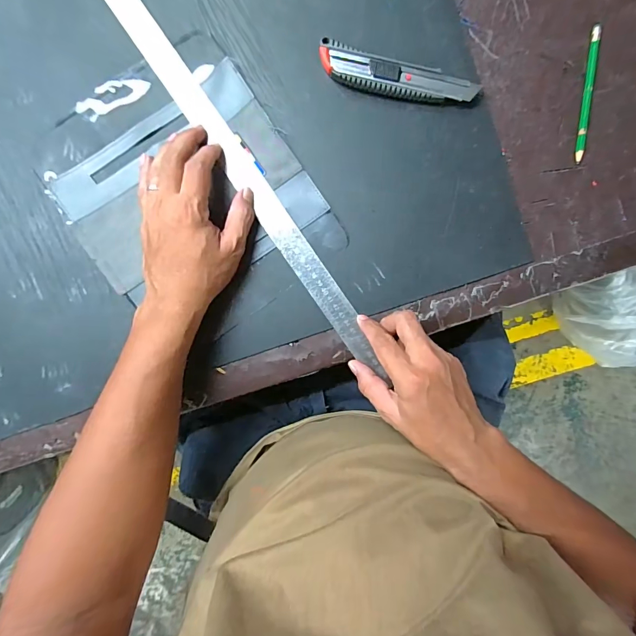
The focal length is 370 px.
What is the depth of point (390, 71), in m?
0.359
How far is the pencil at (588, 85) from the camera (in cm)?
38.1
